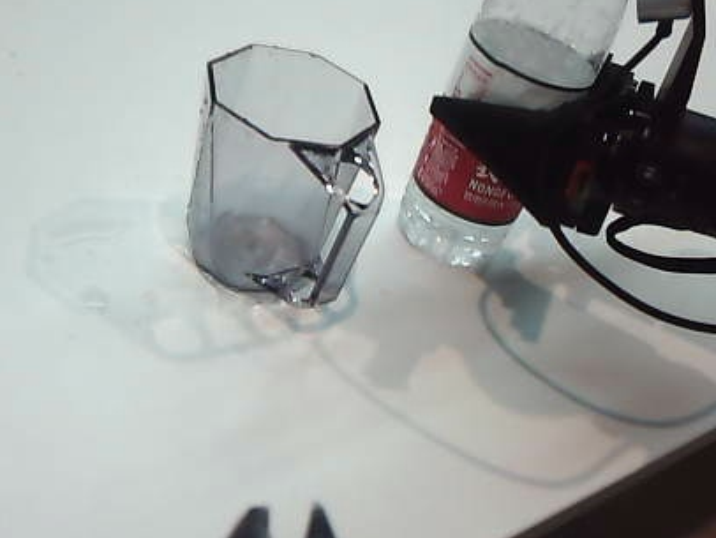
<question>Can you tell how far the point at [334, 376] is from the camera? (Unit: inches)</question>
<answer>It's 15.1 in away.</answer>
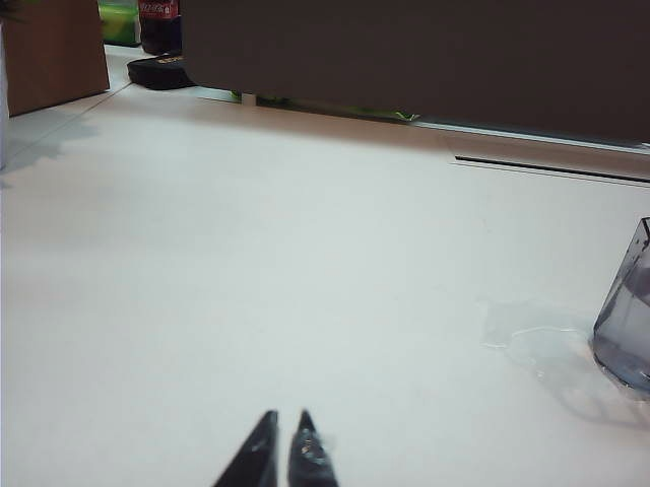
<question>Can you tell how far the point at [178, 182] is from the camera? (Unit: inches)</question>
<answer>It's 19.7 in away.</answer>
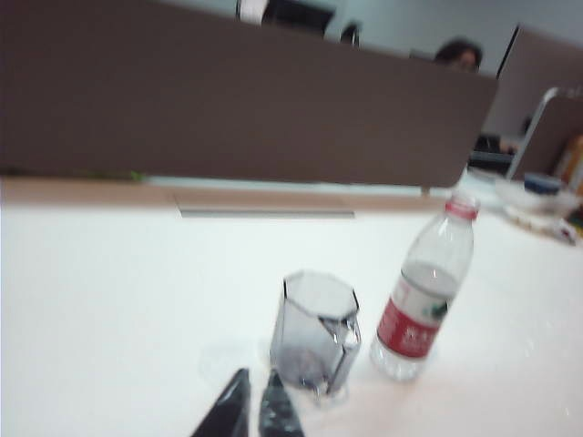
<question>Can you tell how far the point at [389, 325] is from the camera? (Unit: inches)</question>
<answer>It's 18.3 in away.</answer>
